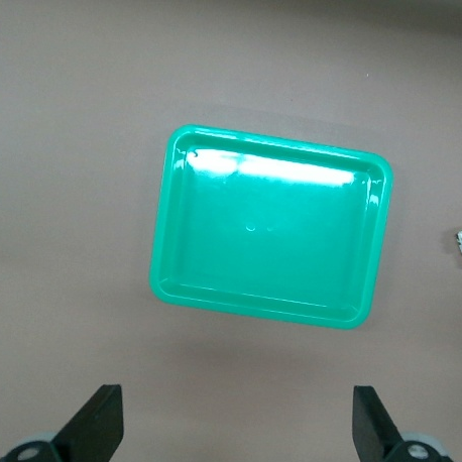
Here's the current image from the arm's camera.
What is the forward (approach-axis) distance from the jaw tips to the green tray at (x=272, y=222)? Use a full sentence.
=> Counting only the direction the gripper points, the green tray at (x=272, y=222) is ahead of the jaw tips by 439 millimetres.
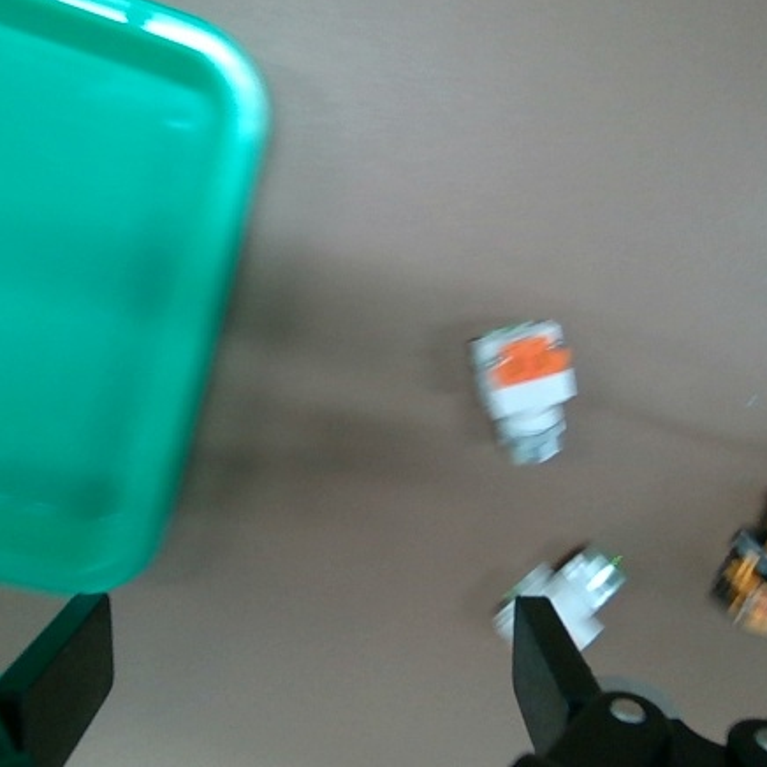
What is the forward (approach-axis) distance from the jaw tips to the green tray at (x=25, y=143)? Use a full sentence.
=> Counting only the direction the gripper points, the green tray at (x=25, y=143) is ahead of the jaw tips by 142 millimetres.
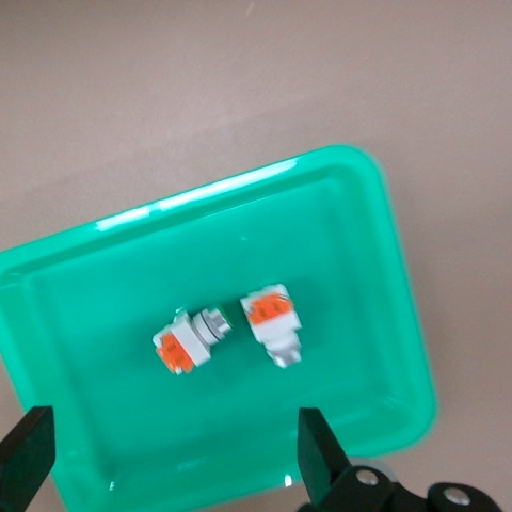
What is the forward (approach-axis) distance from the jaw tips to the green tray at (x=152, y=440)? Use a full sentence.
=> Counting only the direction the gripper points, the green tray at (x=152, y=440) is ahead of the jaw tips by 203 millimetres.
